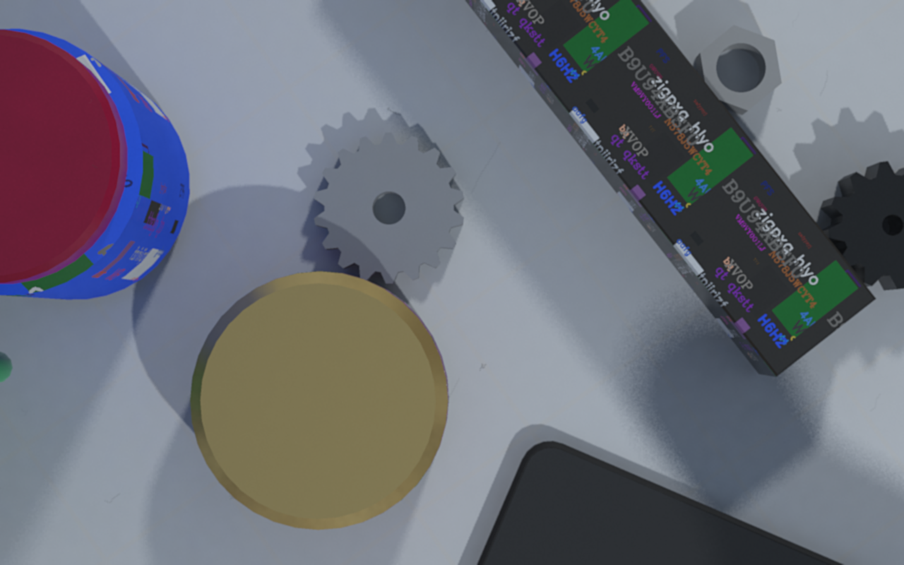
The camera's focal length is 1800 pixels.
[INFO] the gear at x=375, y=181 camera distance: 0.614 m.
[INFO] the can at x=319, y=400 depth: 0.587 m.
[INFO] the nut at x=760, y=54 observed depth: 0.612 m.
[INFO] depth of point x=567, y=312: 0.622 m.
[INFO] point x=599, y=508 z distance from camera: 0.612 m.
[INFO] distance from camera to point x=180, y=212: 0.605 m.
